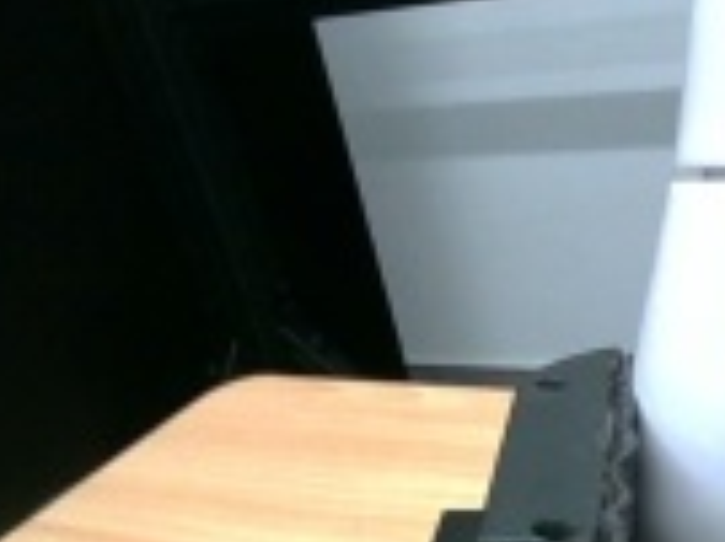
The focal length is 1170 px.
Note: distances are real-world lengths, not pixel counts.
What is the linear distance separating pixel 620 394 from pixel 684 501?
13 millimetres

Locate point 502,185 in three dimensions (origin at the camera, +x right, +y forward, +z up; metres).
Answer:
(0.192, 1.594, 0.116)

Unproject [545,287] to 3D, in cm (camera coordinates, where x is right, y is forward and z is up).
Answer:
(25.4, 161.6, -2.1)

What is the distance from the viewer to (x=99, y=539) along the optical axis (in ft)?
1.720

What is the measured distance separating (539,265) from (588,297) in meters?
0.081

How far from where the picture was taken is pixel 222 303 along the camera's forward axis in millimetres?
1557

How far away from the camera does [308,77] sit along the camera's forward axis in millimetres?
1444

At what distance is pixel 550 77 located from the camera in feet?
4.873

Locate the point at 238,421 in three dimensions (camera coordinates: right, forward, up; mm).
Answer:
(-56, 595, -74)

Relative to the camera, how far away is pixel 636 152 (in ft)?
4.745

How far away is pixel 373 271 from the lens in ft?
5.014

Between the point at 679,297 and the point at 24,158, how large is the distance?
4.714ft

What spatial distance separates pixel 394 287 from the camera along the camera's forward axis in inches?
70.37

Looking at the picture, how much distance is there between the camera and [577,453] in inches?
3.31

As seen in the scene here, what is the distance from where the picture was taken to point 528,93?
4.966 feet
